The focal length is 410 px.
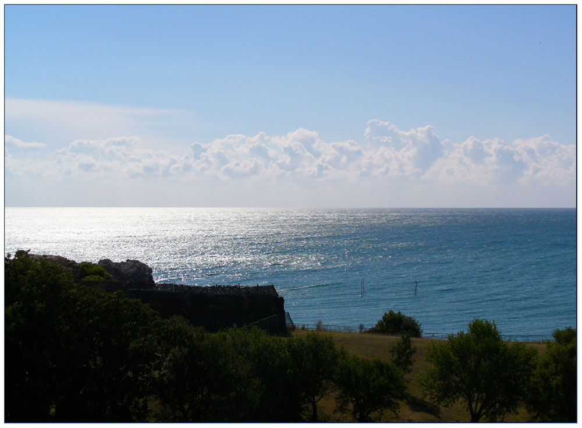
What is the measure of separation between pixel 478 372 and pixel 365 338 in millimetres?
14441

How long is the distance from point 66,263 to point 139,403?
1873 inches

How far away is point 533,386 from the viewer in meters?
20.4

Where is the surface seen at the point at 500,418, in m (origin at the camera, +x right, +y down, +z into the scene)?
(10.66, 10.38, 20.98)

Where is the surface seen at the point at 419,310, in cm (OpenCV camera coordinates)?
(2033, 1514, 6512)

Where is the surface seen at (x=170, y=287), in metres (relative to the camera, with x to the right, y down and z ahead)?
(-12.11, 7.44, 41.59)

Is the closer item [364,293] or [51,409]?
[51,409]

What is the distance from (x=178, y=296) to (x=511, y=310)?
51745 millimetres

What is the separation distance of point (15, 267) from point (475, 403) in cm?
2327

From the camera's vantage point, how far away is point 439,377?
21.8m

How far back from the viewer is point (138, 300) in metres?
22.0

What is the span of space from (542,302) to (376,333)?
4385 centimetres

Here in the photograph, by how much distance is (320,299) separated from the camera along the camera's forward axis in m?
74.1

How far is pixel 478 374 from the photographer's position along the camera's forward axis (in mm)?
20812

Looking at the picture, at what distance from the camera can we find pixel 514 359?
21.0 m

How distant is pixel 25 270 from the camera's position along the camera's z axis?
18547mm

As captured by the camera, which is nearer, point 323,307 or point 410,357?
point 410,357

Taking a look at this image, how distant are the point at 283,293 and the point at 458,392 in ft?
195

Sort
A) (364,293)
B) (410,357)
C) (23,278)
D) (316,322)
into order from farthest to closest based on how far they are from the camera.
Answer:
(364,293)
(316,322)
(410,357)
(23,278)

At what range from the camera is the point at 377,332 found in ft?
134

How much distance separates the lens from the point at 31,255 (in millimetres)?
47719

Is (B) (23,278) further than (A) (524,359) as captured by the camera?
No

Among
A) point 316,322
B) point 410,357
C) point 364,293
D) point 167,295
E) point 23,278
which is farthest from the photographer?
point 364,293
